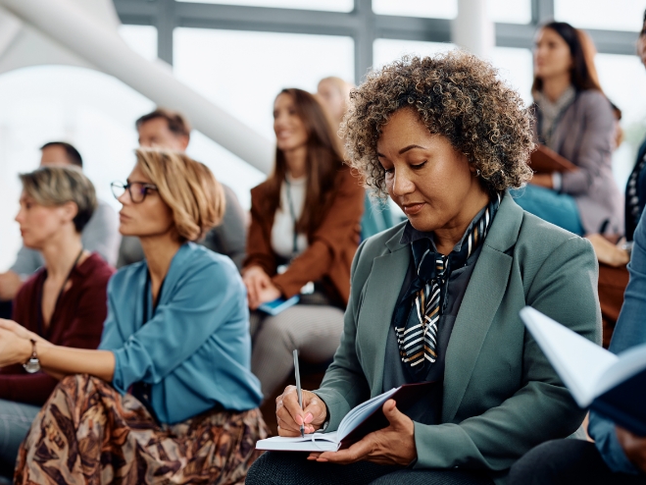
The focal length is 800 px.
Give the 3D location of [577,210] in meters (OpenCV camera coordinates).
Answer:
(0.94, -0.12, 2.98)

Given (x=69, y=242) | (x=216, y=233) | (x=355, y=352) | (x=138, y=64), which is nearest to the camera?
(x=355, y=352)

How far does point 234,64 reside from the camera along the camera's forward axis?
19.2 feet

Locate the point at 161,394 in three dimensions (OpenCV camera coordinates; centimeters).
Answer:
(-46, 43, 230)

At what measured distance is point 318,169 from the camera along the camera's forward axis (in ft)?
10.3

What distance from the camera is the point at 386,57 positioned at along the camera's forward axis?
6127 mm

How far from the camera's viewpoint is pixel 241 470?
2.19 metres

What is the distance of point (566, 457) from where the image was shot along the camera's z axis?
1166 millimetres

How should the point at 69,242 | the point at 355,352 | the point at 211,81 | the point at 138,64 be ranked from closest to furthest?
the point at 355,352 → the point at 69,242 → the point at 138,64 → the point at 211,81

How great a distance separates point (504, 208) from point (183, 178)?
129 cm

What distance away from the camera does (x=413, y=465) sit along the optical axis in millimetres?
1365

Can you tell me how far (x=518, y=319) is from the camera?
1428 mm

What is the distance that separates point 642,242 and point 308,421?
25.8 inches

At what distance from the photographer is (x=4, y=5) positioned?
191 inches

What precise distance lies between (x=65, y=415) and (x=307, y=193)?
1395 mm

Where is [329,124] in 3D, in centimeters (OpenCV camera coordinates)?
(3, -47, 320)

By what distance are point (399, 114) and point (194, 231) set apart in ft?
3.61

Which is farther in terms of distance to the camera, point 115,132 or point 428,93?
point 115,132

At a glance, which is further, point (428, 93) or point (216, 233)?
point (216, 233)

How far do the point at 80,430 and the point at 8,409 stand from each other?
52 cm

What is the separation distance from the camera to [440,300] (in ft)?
4.99

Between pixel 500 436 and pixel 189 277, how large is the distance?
125 cm
